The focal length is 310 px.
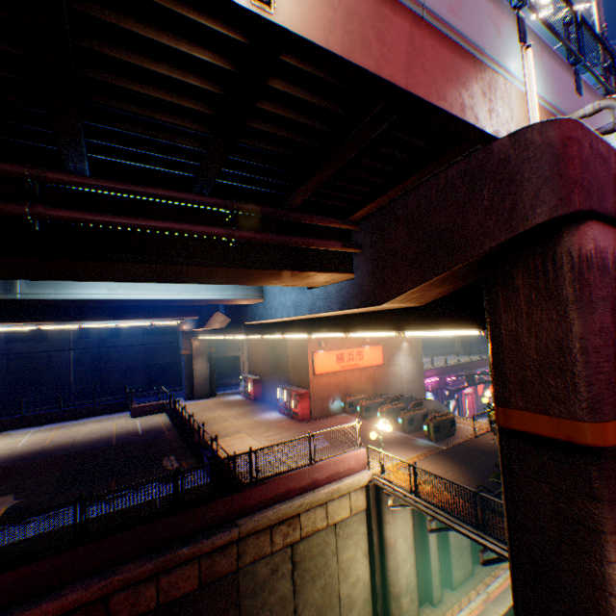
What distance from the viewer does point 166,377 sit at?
42.2 meters

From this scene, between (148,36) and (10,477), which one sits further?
(10,477)

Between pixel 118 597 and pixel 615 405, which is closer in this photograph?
pixel 615 405

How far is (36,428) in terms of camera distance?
23.4 metres

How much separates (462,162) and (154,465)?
17881 millimetres

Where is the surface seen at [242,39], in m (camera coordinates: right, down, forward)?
(-0.68, -2.75, 3.16)

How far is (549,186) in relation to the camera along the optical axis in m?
4.17

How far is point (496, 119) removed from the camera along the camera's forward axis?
4.74 meters

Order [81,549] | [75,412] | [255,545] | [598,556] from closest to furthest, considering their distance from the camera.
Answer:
[598,556], [81,549], [255,545], [75,412]

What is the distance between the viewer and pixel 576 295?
4332mm

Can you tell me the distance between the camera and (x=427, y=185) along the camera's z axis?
5.67 meters

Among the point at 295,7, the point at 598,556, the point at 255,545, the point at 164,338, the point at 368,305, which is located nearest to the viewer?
the point at 295,7

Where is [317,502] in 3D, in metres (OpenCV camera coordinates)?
(0.35, 7.46, 11.78)

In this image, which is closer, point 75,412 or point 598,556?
point 598,556

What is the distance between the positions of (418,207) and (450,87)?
6.62ft

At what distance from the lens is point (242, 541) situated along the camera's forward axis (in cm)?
1035

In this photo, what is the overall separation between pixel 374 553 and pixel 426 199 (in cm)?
1423

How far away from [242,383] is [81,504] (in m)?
23.0

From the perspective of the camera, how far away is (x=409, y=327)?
7883mm

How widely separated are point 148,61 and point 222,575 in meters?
13.1

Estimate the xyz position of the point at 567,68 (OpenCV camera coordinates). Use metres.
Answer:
(5.49, -5.06, 6.52)

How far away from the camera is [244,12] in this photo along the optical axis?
8.61 feet

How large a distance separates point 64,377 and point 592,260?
143 ft
